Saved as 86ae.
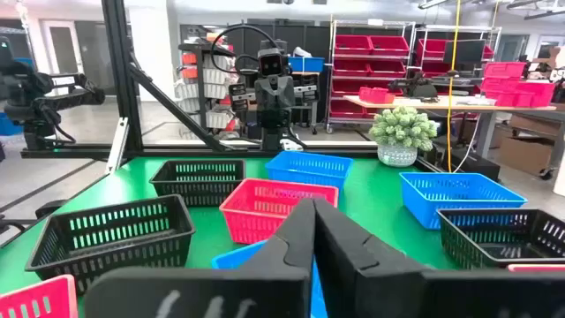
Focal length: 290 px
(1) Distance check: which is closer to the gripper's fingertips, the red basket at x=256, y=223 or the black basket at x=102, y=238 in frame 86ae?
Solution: The red basket
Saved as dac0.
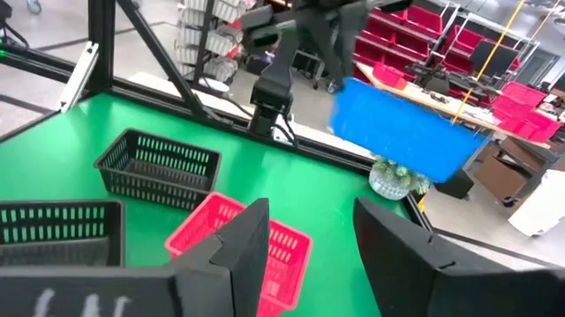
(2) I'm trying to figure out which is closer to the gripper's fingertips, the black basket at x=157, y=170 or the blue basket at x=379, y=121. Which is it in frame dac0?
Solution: The blue basket
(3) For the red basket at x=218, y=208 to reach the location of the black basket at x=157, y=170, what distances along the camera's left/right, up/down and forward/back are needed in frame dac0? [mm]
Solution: 116 mm left / 49 mm up / 76 mm forward
